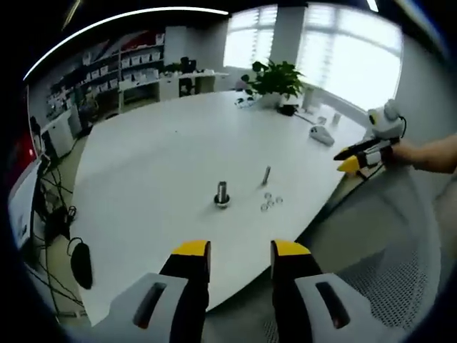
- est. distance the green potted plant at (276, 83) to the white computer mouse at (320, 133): 452 mm
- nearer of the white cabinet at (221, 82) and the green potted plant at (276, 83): The green potted plant
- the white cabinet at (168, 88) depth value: 2416 mm
